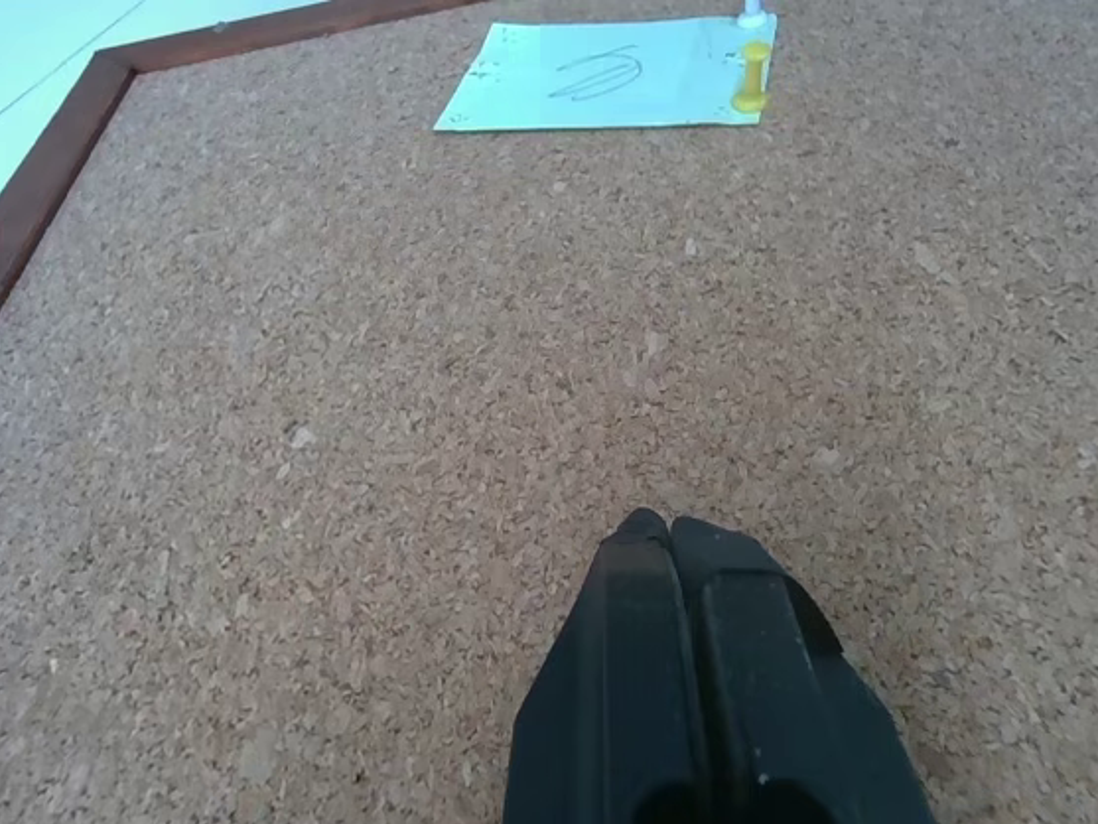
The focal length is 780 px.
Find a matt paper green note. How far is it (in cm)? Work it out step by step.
Position in the image: (608, 73)
Opposite edges: (462, 78), (742, 69)
Size in pixels = sqrt((742 - 462)**2 + (78 - 69)**2) = 280 px
True size ~ 7.0 cm
Depth = focal length * true size / size in pixels = 780 * 7.0 / 280 = 19.5 cm
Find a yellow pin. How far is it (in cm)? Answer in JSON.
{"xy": [752, 85], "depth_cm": 17.1}
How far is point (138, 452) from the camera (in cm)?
13.5
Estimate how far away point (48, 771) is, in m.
0.10
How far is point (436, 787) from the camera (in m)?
0.09
